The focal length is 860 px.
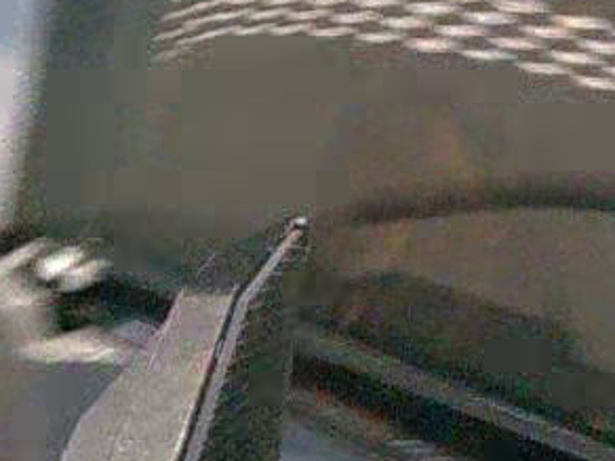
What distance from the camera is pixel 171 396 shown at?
8.1 centimetres

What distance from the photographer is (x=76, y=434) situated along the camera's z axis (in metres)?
0.080

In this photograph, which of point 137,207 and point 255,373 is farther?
point 137,207

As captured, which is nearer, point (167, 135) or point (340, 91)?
point (340, 91)

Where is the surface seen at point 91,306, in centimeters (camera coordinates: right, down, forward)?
(-9.4, 3.2, 40.9)

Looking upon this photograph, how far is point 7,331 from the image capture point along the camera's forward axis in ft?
1.323

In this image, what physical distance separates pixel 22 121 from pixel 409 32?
0.746 feet

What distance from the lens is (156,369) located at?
0.275 ft

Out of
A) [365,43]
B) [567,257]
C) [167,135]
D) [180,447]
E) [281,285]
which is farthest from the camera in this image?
[167,135]

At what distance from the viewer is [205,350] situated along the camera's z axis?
0.279ft

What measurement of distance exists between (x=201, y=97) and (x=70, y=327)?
11.6 centimetres

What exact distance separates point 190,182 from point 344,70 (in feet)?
0.314

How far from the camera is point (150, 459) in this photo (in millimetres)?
75

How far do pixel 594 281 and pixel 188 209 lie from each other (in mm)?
188

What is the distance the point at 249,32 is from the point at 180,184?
3.00 inches

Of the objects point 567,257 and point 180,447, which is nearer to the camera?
point 180,447

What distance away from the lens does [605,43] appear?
26.3 centimetres

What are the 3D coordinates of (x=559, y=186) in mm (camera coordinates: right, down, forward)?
(84, -14, 280)

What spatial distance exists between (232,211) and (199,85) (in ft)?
0.189

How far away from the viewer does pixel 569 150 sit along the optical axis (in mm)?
276

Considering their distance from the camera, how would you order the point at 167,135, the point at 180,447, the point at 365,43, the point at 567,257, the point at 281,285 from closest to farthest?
the point at 180,447, the point at 281,285, the point at 567,257, the point at 365,43, the point at 167,135

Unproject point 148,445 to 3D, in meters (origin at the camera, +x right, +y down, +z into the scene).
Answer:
(-0.013, 0.017, 0.077)

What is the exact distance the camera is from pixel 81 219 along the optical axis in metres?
0.433
